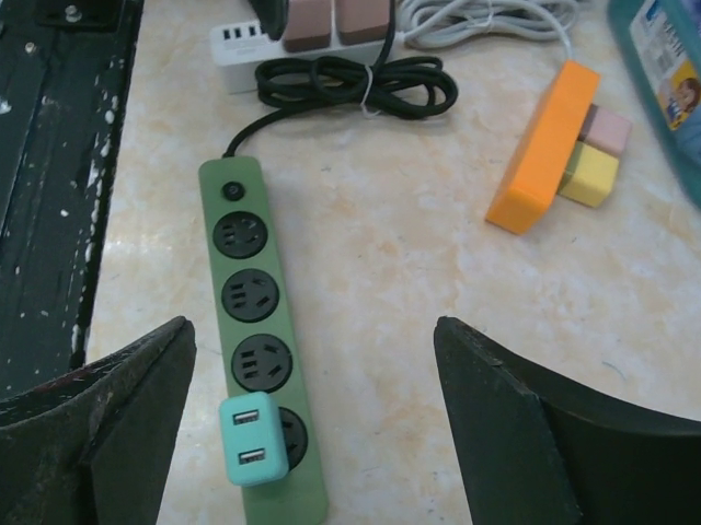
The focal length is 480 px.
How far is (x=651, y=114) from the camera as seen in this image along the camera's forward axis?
445 mm

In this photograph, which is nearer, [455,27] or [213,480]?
[213,480]

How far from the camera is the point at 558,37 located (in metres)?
0.449

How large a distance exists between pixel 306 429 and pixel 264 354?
0.050 meters

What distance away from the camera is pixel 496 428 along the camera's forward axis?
0.330ft

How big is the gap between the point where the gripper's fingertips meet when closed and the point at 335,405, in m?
0.173

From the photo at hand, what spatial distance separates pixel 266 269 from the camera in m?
0.311

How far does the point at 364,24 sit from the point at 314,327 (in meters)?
0.249

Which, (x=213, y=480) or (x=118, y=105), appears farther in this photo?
(x=118, y=105)

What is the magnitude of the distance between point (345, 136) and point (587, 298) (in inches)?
9.05

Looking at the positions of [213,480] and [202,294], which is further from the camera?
[202,294]

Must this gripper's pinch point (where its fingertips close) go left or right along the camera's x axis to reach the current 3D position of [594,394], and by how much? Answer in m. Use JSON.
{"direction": "right", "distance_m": 0.056}

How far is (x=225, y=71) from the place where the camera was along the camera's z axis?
0.387 m

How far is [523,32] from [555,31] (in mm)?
31

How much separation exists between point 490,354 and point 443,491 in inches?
8.58

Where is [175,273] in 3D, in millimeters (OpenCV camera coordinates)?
(-125, 8, 332)

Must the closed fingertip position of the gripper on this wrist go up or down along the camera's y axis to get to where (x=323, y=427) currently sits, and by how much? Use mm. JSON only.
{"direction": "down", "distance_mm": 83}

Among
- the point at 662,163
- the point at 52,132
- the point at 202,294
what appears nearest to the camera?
the point at 202,294

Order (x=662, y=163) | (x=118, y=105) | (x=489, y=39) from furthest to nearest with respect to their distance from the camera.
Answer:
1. (x=489, y=39)
2. (x=662, y=163)
3. (x=118, y=105)

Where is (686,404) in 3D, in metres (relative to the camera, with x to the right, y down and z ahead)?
(0.233, 0.099, 0.335)

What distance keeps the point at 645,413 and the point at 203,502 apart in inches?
10.41

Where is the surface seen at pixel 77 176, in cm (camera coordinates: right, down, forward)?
(-21.1, -6.6, 35.4)

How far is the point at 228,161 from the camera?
0.343 m

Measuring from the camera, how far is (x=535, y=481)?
0.083 meters

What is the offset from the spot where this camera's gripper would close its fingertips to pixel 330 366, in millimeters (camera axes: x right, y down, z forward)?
(-3, 48, 168)

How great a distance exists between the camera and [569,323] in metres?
0.351

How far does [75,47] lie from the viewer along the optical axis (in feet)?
1.335
